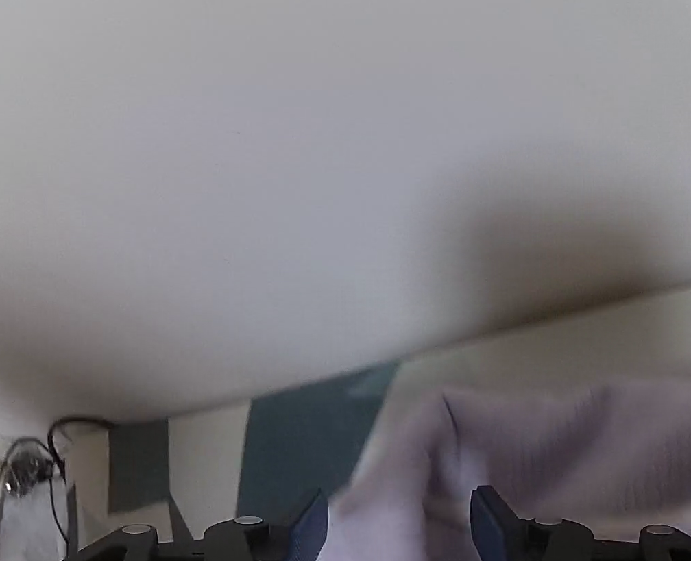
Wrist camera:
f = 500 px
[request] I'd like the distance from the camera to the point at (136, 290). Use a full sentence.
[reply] The z-distance from the camera to the point at (136, 290) is 25.3 cm.
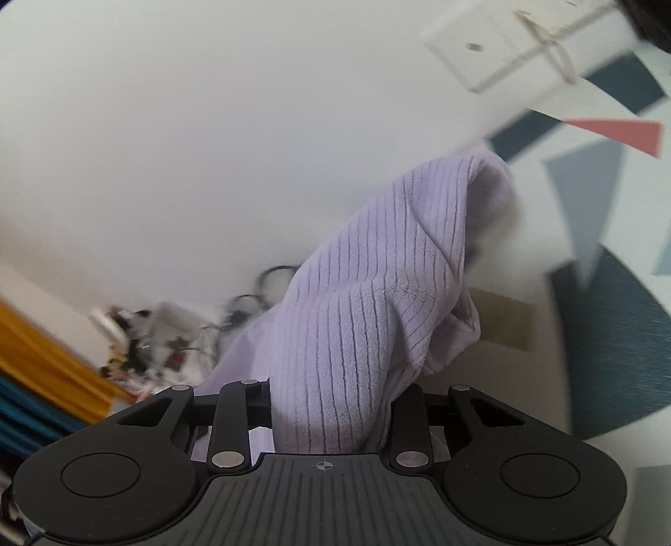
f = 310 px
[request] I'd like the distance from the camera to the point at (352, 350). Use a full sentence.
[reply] The z-distance from the camera to the point at (352, 350) is 8.5 cm.
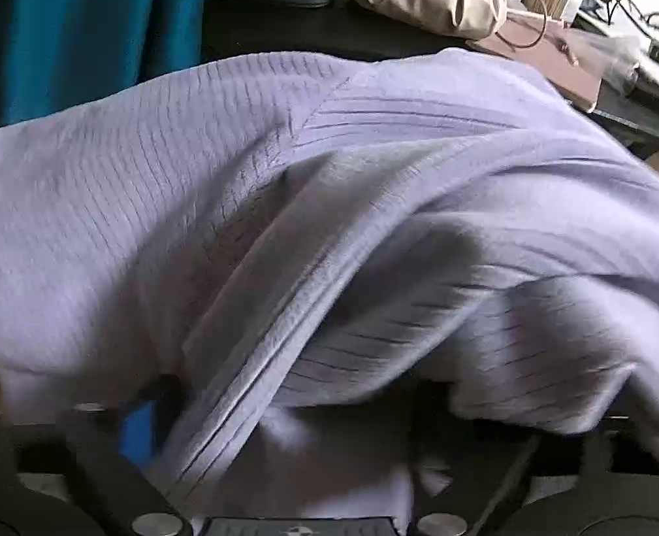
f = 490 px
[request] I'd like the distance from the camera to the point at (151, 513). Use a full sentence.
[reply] The z-distance from the camera to the point at (151, 513) is 6.1 cm.
